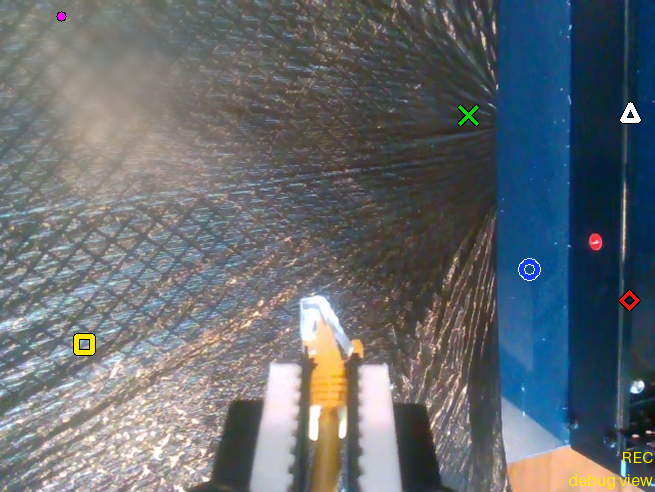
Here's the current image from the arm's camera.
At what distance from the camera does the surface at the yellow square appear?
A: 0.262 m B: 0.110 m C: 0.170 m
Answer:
A: 0.262 m
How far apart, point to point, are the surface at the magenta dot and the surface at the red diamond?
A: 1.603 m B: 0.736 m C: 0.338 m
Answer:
C: 0.338 m
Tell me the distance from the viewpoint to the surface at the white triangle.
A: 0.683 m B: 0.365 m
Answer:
B: 0.365 m
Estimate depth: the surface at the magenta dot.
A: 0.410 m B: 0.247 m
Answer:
B: 0.247 m
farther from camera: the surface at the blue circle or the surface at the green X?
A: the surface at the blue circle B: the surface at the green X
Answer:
A: the surface at the blue circle
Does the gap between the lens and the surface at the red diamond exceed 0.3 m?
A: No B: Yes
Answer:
B: Yes
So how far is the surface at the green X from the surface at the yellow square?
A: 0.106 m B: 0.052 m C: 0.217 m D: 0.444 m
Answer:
C: 0.217 m
